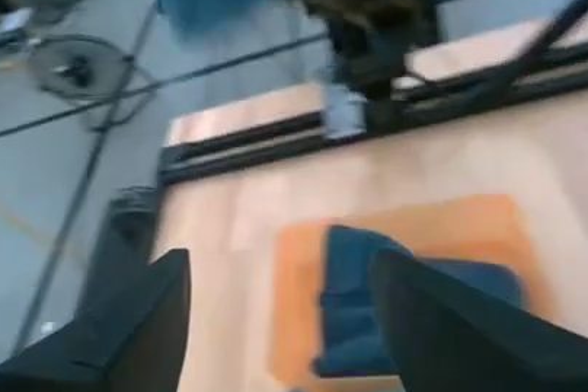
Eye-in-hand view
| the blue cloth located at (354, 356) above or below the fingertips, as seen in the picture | below |
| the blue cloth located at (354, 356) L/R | right |
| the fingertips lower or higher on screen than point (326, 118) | lower |
